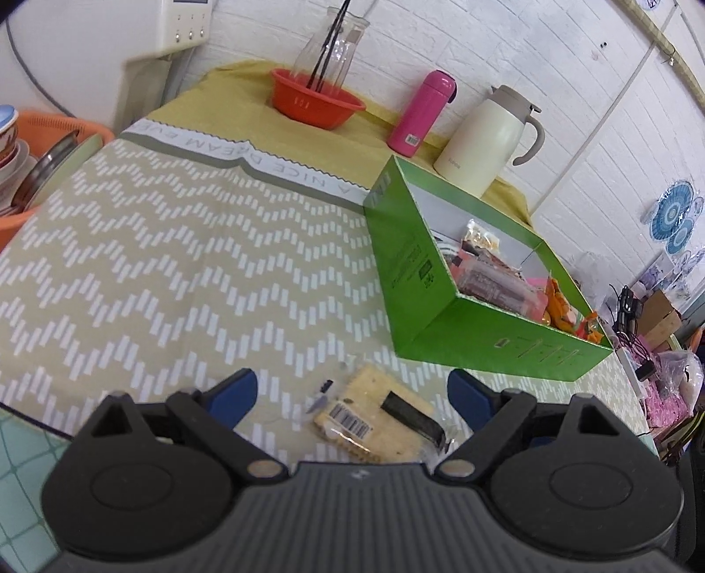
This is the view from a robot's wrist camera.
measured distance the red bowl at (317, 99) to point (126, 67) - 32.2 centimetres
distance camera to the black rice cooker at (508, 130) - black rice cooker not found
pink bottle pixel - (421, 113)
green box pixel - (494, 335)
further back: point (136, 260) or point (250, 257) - point (250, 257)
